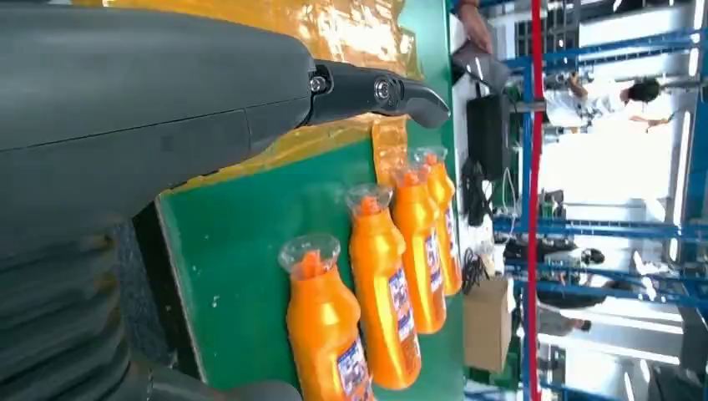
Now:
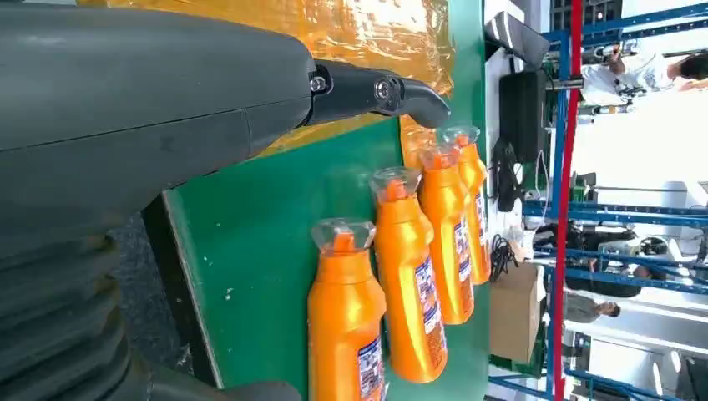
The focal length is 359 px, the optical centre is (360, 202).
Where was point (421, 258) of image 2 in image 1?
[394, 268]
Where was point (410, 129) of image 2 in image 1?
[382, 149]
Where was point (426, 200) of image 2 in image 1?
[398, 215]
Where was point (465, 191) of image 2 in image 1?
[435, 206]
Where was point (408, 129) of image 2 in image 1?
[381, 149]
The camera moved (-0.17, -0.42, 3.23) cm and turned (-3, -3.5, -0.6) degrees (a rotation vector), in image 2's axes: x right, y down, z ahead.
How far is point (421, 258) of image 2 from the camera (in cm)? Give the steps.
Match in image 1: (394, 268)
Lens distortion: small
Without the rotation = (394, 268) rotated by (3, 3.5, 0.6) degrees = (415, 250)
Shift in y = 250 − 258 = -8 px, too small to triangulate
Depth ≈ 38.1 cm
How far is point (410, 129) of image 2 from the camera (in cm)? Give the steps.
Match in image 1: (382, 149)
Lens distortion: small
Without the rotation = (382, 149) rotated by (3, 3.5, 0.6) degrees = (405, 130)
Shift in x = 405 − 410 = -5 px, too small to triangulate
Depth ≈ 47.8 cm
